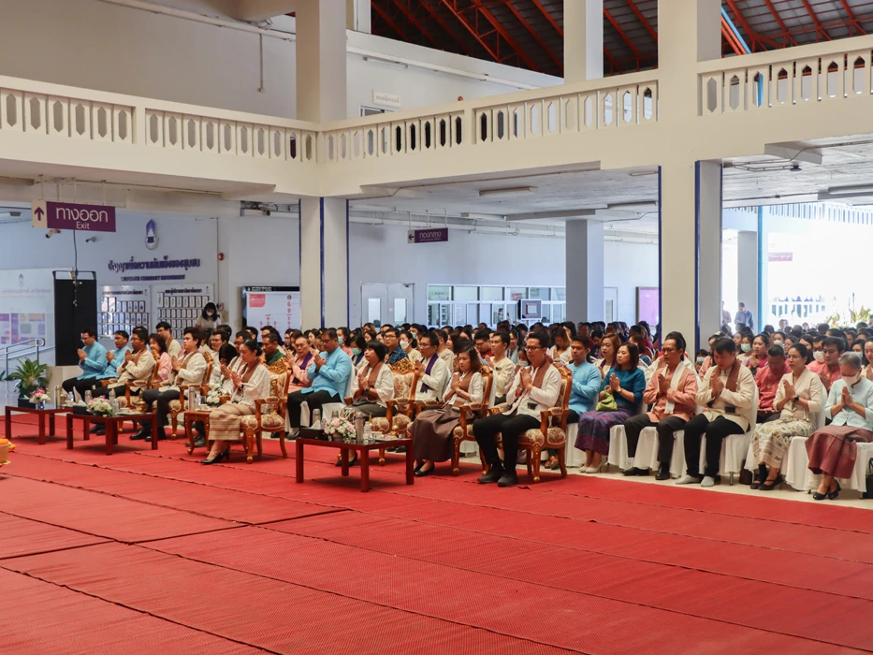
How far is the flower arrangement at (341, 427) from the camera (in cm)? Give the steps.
Edges: (323, 429), (356, 429)
Actual size ≈ 27.6 cm
Size in pixels = 356 - 323 = 33 px
Focal length ≈ 1020 px
Depth = focal length · actual size / size in pixels = 1020 · 27.6 / 33 = 853.1 cm
